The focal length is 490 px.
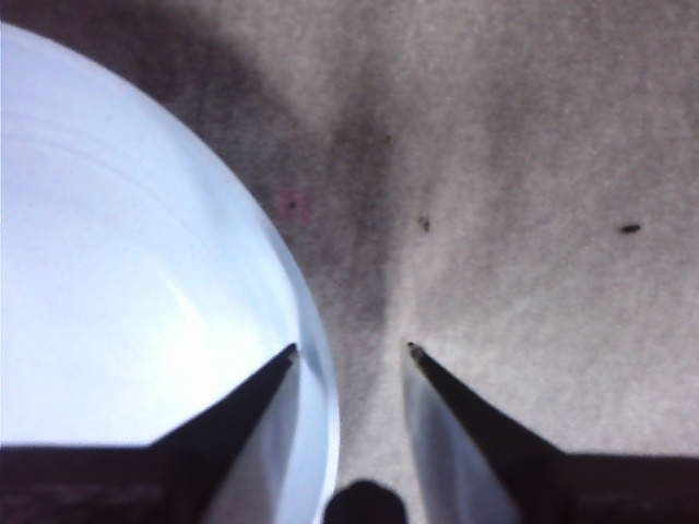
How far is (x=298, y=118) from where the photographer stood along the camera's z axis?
137mm

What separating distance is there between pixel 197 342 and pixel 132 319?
21 mm

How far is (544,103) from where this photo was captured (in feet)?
0.426

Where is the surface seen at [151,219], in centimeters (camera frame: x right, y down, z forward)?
(-5.8, -1.1, 13.9)

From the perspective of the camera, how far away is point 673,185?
0.435 feet

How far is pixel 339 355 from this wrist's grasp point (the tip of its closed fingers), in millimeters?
24

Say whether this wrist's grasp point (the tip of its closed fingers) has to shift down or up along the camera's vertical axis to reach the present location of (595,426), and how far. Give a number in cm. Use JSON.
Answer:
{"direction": "down", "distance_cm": 2.6}

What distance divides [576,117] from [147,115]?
0.357ft

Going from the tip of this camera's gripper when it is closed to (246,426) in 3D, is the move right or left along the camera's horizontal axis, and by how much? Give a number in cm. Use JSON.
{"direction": "left", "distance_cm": 1.9}

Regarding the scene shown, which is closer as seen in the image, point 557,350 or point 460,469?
point 460,469

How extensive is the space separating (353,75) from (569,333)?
9.7cm

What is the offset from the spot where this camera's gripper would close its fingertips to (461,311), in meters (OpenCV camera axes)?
(0.031, -0.010, 0.015)

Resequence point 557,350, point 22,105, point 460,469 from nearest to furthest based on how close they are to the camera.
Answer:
1. point 460,469
2. point 22,105
3. point 557,350

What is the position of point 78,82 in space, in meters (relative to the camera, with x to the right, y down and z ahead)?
(-0.066, -0.042, 0.116)

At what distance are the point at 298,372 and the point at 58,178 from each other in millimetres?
85

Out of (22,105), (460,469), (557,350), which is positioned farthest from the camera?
(557,350)

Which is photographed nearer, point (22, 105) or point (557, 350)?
point (22, 105)

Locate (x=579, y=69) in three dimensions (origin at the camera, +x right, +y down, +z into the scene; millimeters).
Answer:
(57, -49, 127)

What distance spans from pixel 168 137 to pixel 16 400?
11.2 cm

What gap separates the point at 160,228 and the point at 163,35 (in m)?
0.052

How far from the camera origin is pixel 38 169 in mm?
133

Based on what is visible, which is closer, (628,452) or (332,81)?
(332,81)

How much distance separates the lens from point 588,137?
131 millimetres

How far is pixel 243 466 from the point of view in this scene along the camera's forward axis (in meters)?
0.081

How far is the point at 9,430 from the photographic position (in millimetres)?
176

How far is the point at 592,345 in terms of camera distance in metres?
0.148

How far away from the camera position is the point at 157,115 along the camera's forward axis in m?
0.120
